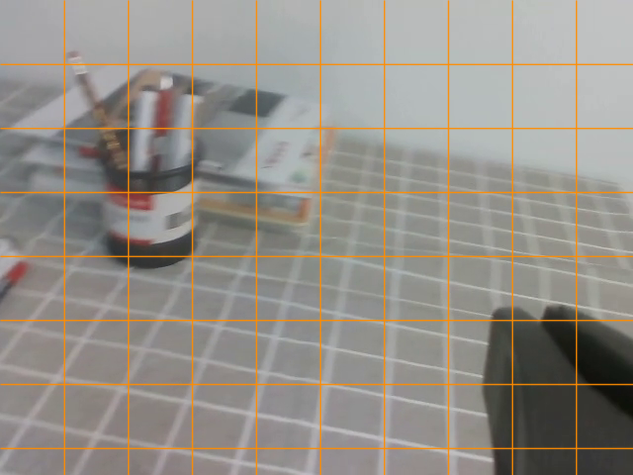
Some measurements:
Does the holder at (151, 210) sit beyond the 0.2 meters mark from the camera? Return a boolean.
True
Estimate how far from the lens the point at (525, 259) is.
Around 0.615 meters
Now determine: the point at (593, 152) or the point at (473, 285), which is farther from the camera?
The point at (593, 152)
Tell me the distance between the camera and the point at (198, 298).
Around 0.518 meters
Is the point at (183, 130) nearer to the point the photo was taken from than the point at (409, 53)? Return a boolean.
True
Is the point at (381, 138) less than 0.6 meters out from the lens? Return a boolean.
False
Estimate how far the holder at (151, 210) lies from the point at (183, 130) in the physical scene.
Around 0.078 meters
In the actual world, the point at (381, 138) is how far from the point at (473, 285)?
Around 0.306 meters
